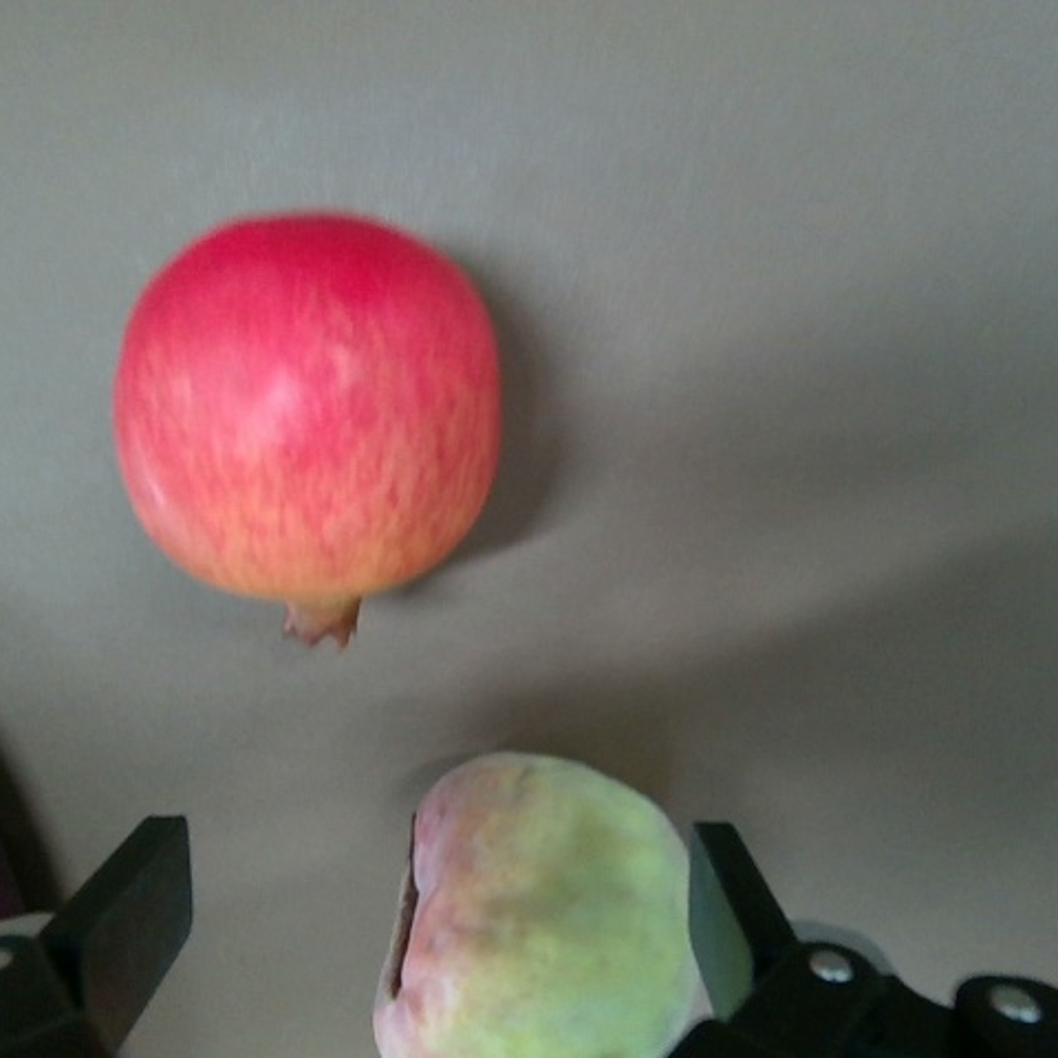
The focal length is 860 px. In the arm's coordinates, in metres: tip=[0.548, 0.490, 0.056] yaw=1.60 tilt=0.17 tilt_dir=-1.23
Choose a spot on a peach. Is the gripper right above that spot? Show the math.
Peach: at (554, 915)
Spot straight below the gripper: (460, 812)
Gap right in the image ≈ 0.021 m
Gap up in the image ≈ -0.012 m
Image right, in the arm's axes = (cos(yaw), sin(yaw)) = (cos(1.60), sin(1.60)) = (-0.029, 1.000)
Image up, in the arm's axes = (-sin(yaw), cos(yaw)) = (-1.000, -0.029)
Move = gap right * image right + gap up * image up = 0.021 * (-0.029, 1.000) + (-0.012) * (-1.000, -0.029) = (0.011, 0.021) m
Goal = tip + move = (0.548, 0.490) + (0.011, 0.021) = (0.559, 0.511) m
Distance to move = sqrt(0.011^2 + 0.021^2) = 0.024 m
Lined up (within 0.02 m)? 0.024 >= 0.02, so no
